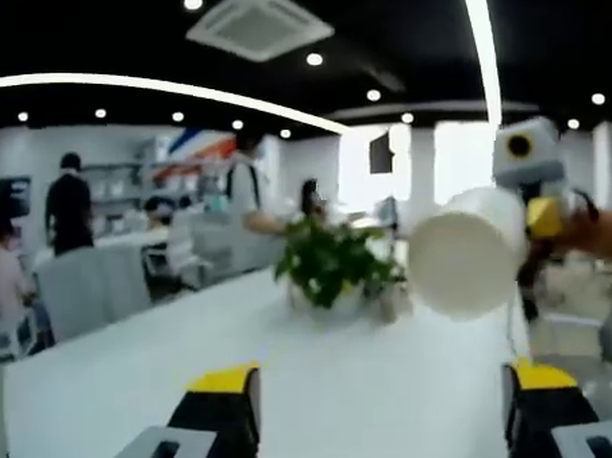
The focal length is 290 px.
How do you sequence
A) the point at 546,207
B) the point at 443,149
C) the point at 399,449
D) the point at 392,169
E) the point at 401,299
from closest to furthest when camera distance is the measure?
the point at 546,207, the point at 399,449, the point at 401,299, the point at 392,169, the point at 443,149

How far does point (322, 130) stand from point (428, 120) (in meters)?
2.217

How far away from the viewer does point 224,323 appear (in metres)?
0.855

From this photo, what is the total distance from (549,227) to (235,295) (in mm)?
1095

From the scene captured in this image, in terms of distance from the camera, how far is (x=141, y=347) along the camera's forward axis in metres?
0.684

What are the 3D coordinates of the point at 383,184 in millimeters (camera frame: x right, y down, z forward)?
(1458, -867, 5359)

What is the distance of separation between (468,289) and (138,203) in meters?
5.219

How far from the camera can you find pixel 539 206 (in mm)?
146

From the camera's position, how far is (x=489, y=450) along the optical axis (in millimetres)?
282

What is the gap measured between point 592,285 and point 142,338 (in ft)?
13.767

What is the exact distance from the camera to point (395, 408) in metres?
0.440

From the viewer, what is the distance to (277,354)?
2.210 feet

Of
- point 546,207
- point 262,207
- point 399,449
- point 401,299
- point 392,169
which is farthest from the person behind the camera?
point 392,169

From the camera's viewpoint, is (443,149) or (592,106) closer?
(592,106)

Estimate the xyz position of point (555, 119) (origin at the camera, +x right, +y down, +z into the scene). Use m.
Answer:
(3.970, -1.967, 3.177)

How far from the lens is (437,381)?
0.497m

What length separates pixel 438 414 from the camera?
40.2cm

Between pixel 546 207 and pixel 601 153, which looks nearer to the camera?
pixel 546 207

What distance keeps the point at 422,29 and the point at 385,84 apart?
1708mm

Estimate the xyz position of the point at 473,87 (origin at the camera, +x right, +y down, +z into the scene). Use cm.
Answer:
(242.2, -226.4, 349.6)

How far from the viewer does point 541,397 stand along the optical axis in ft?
0.182

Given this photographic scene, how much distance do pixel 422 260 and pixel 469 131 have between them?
17.960ft

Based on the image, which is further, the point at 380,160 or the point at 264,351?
the point at 380,160
